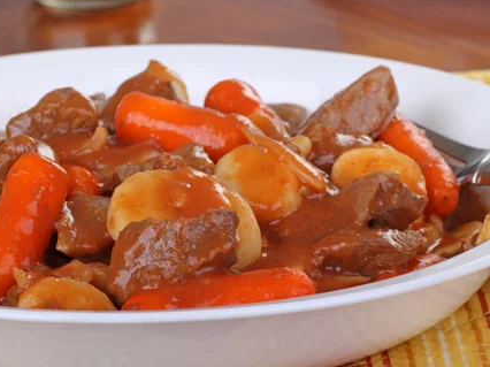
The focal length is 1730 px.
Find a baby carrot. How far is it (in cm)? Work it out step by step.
Position in the image: (226, 289)
Endpoints: (127, 300), (311, 282)
Size in the image = √((311 − 127)² + (300 − 282)²) = 185 px
Physical size ≈ 5.1 cm
Depth = focal length × physical size ÷ size in the image = 1730 × 5.1 ÷ 185 = 47.7 cm
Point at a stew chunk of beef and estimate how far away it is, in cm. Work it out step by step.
Position in the image: (355, 208)
Endpoints: (275, 228), (425, 197)
Size in the image = √((425 − 275)² + (228 − 197)²) = 153 px
Physical size ≈ 4.6 cm
Depth = focal length × physical size ÷ size in the image = 1730 × 4.6 ÷ 153 = 52.0 cm
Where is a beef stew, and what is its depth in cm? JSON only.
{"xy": [147, 199], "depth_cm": 49.9}
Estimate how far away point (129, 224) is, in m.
0.487
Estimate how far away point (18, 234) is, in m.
0.502
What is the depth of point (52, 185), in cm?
51.8
